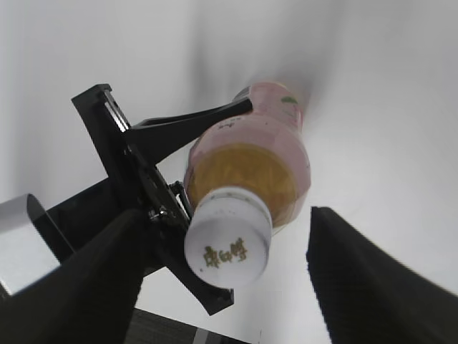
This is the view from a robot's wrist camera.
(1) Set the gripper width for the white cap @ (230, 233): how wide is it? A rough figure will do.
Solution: About 3 cm
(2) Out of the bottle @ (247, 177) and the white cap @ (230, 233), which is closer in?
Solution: The white cap
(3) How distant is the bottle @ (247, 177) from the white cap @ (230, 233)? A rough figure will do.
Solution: About 3 cm
